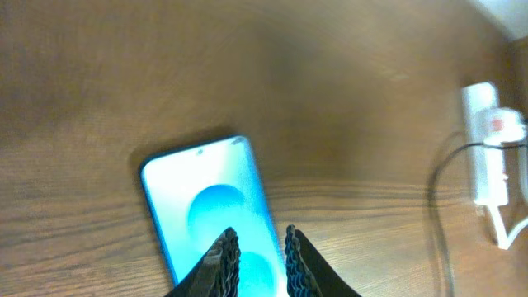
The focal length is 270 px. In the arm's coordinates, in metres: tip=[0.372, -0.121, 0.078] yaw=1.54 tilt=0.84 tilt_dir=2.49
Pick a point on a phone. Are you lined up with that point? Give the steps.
Phone: at (200, 181)
Going straight down, the gripper lands at: (191, 225)
Offset right in the image ≈ 0.004 m
Offset up in the image ≈ 0.027 m
Image right, in the arm's axes = (cos(yaw), sin(yaw)) = (cos(1.54), sin(1.54)) = (0.031, 1.000)
Image up, in the arm's axes = (-sin(yaw), cos(yaw)) = (-1.000, 0.031)
Move = offset right × image right + offset up × image up = 0.004 × (0.031, 1.000) + 0.027 × (-1.000, 0.031) = (-0.027, 0.005) m
Target = tip + move = (0.372, -0.121) + (-0.027, 0.005) = (0.345, -0.116) m
Distance to move = √((-0.027)² + 0.005²) = 0.027 m
Lined up (within 0.02 m)? 0.027 ≥ 0.02, so no
